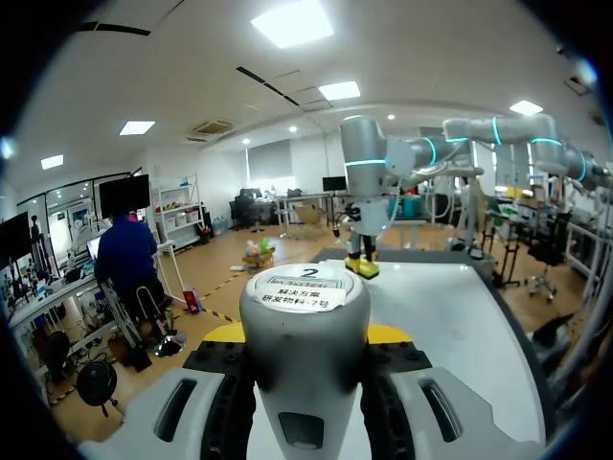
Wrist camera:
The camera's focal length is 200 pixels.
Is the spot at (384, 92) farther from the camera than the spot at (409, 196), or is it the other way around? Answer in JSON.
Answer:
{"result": "spot at (384, 92)"}
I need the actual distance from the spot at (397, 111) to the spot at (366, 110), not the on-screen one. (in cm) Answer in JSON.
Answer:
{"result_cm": 66}
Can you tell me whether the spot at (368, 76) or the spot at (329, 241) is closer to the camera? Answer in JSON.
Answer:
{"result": "spot at (368, 76)"}
